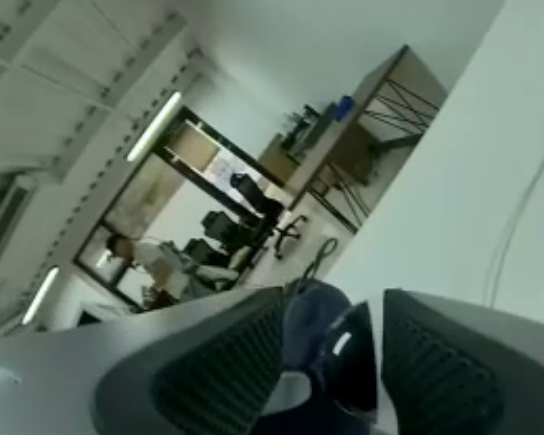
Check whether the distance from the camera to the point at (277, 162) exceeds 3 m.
yep
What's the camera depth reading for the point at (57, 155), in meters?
roughly 3.44 m
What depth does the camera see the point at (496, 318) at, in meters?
roughly 0.08 m
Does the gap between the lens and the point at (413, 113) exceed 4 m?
nope
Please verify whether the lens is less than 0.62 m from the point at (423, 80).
nope
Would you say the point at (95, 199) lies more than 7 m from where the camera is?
nope
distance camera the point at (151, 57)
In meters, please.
roughly 3.31 m
